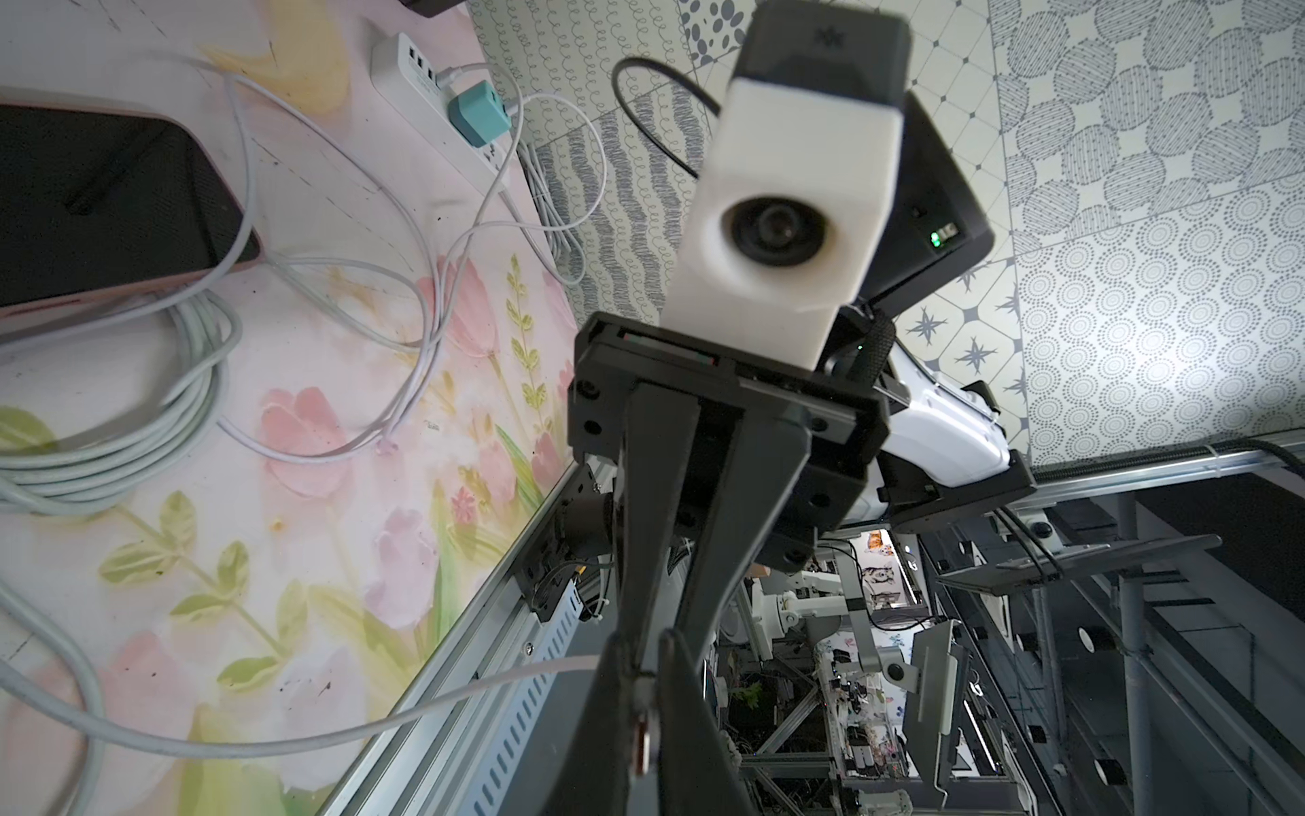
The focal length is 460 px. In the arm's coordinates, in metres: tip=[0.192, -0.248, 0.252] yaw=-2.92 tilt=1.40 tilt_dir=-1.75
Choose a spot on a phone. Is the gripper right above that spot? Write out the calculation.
Phone: pixel (119, 211)
Spot straight below the gripper: (50, 712)
Gap right in the image ≈ -0.089 m, ignoring height (the point only appears right of the landing spot because of the viewpoint)
Gap up in the image ≈ 0.170 m
Image right, in the arm's axes = (cos(yaw), sin(yaw)) = (cos(-2.92), sin(-2.92)) = (-0.976, -0.220)
Image up, in the arm's axes = (-sin(yaw), cos(yaw)) = (0.220, -0.976)
Move = gap right * image right + gap up * image up = -0.089 * (-0.976, -0.220) + 0.170 * (0.220, -0.976) = (0.124, -0.146) m
New position = tip + move = (0.192, -0.248) + (0.124, -0.146) = (0.316, -0.394) m
Length of the move = sqrt(0.124^2 + (-0.146)^2) = 0.192 m
Lined up (within 0.02 m)? 0.192 >= 0.02, so no
